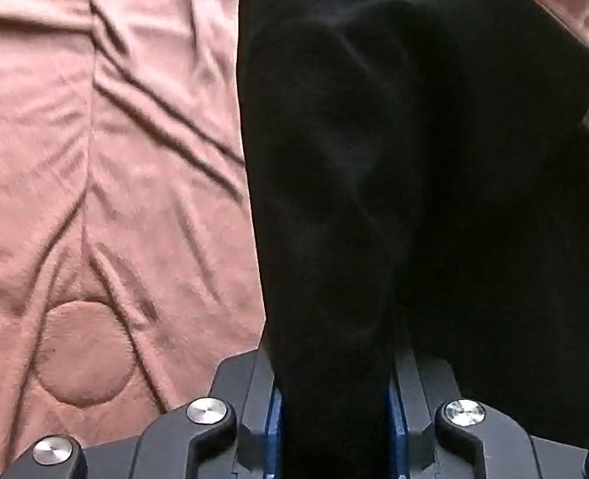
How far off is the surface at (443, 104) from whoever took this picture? 0.115 meters
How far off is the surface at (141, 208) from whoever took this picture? 0.271 meters
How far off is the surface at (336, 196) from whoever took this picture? 0.094 meters
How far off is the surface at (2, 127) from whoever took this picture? 0.252 meters
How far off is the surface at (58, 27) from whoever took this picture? 0.299 meters
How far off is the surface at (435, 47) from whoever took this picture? 0.109 meters
